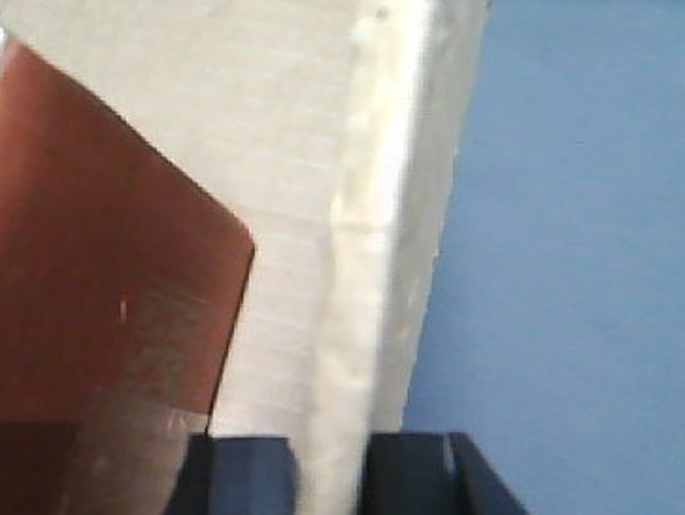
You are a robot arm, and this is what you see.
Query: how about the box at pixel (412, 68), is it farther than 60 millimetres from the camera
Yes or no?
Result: yes
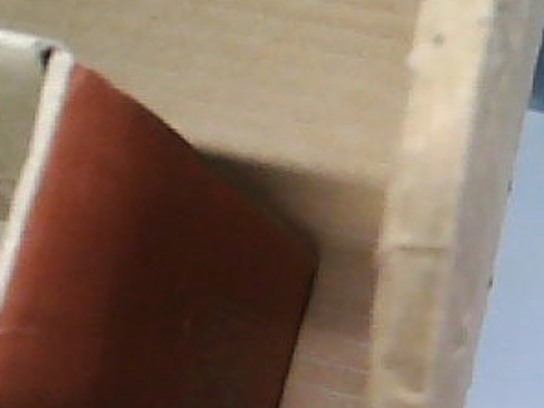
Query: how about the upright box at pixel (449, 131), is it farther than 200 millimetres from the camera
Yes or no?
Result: no
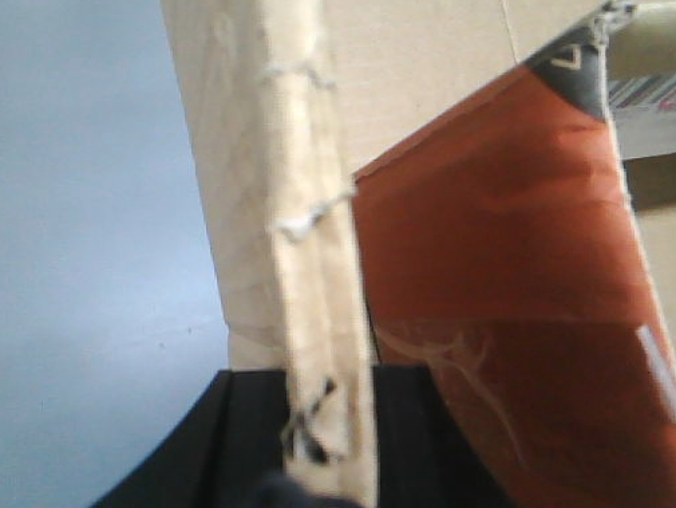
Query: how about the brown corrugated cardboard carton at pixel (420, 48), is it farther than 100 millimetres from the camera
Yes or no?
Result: yes
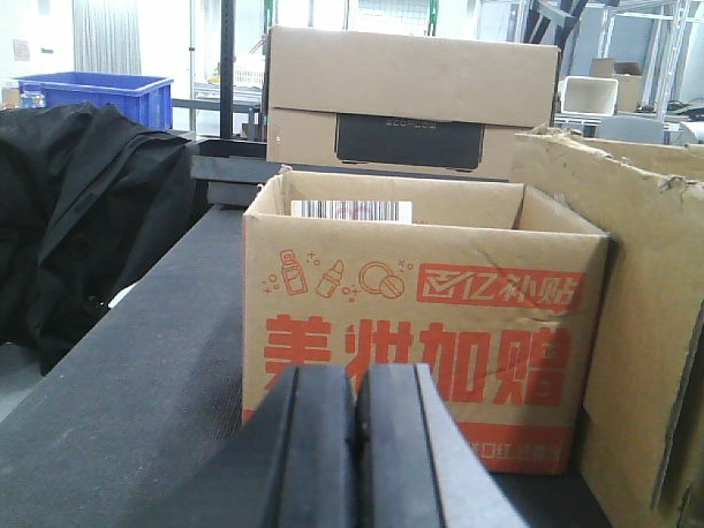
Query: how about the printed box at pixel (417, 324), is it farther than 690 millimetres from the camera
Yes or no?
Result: no
